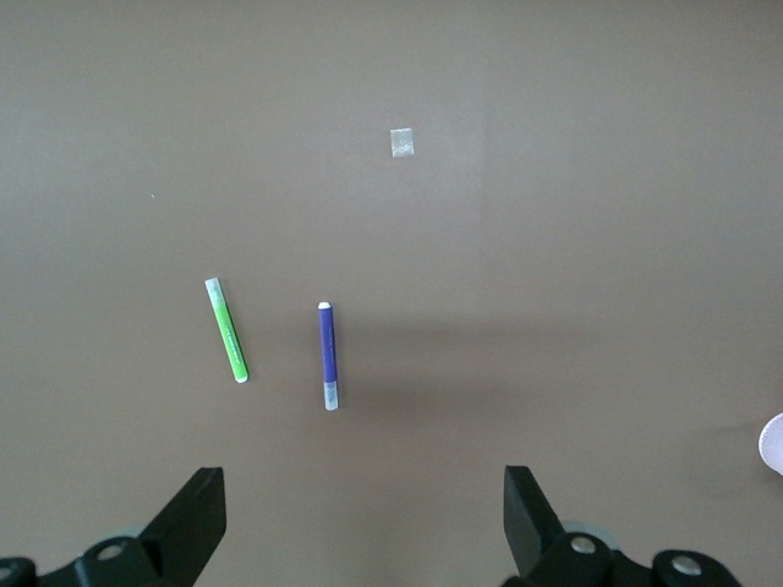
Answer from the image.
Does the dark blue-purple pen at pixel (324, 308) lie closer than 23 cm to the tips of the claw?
No
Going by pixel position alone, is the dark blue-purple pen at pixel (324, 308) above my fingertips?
Yes
